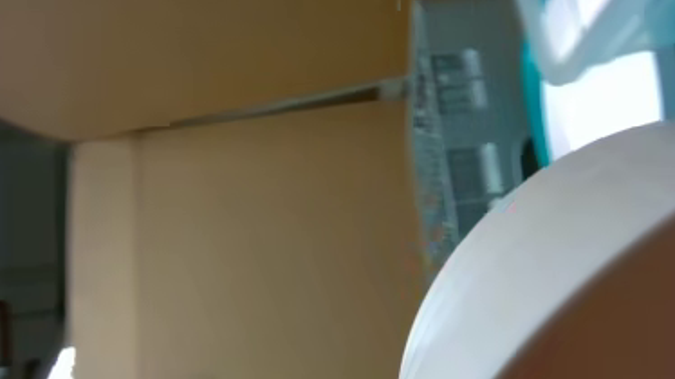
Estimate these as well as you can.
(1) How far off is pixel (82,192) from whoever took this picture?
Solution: 1.341 metres
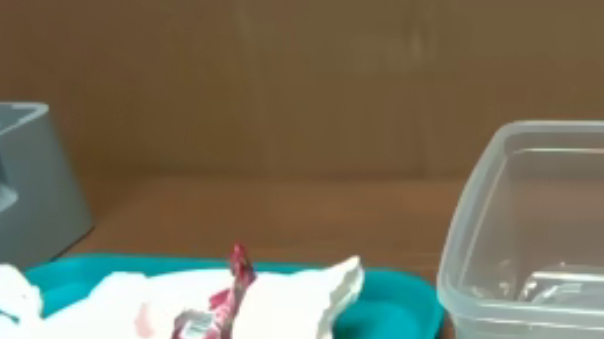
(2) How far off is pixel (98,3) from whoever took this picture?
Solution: 0.692 metres
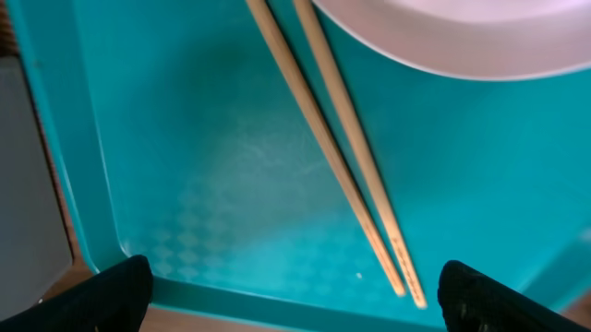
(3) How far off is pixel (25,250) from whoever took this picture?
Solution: 0.173 metres
